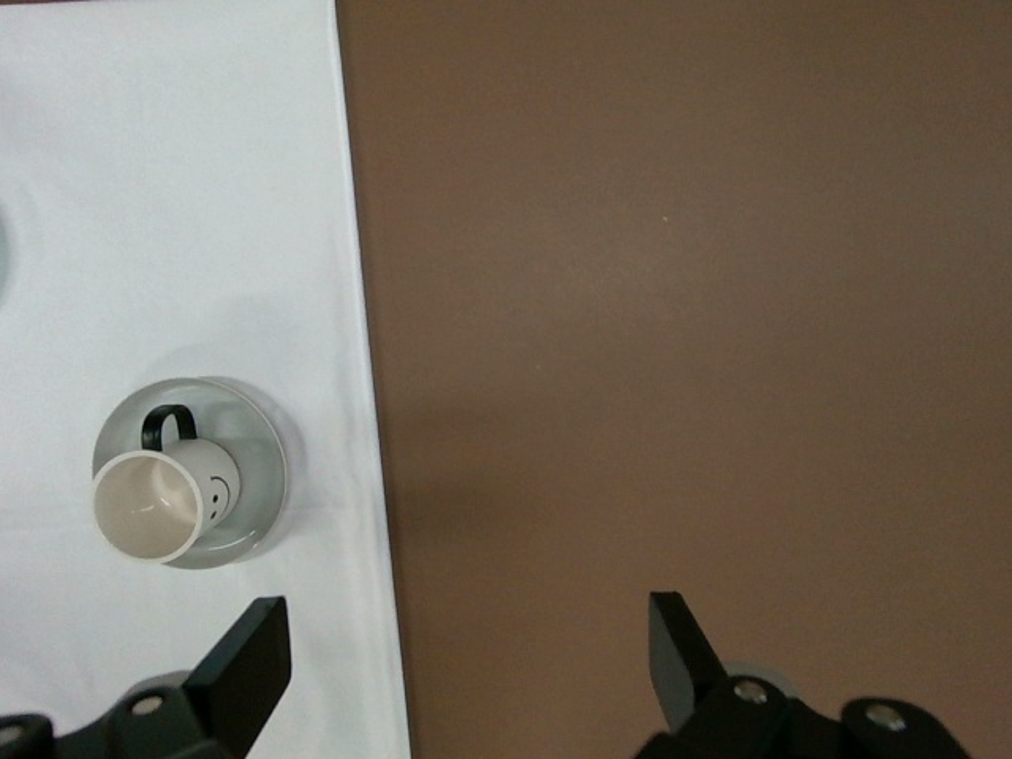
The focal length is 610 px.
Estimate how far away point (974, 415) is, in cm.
56.7
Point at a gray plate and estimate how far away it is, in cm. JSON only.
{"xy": [226, 415], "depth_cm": 57.7}
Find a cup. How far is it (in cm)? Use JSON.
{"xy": [160, 497], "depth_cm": 58.5}
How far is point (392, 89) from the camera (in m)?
0.549
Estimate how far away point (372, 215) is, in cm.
56.1
